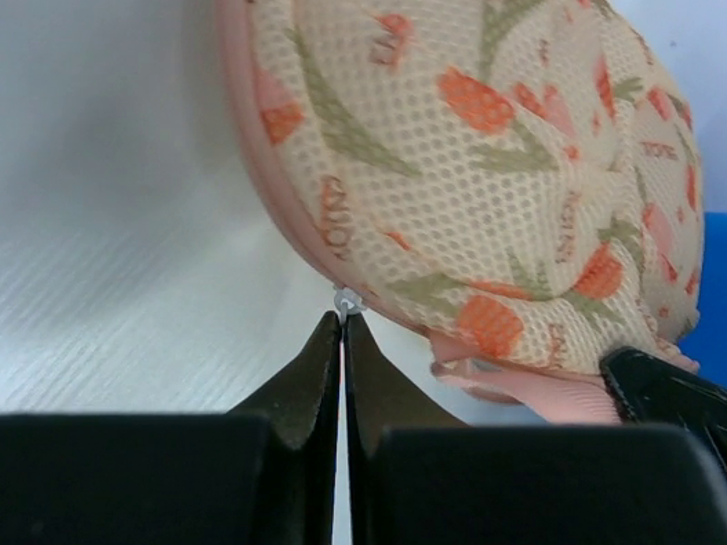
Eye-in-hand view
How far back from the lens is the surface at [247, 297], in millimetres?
~198 mm.
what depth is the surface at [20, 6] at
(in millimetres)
~133 mm.
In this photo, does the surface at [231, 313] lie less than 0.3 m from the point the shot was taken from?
Yes.
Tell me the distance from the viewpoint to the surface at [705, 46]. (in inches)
~13.4 in.
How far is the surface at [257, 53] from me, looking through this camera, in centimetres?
~12.6 cm.
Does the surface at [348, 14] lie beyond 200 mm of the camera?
No.
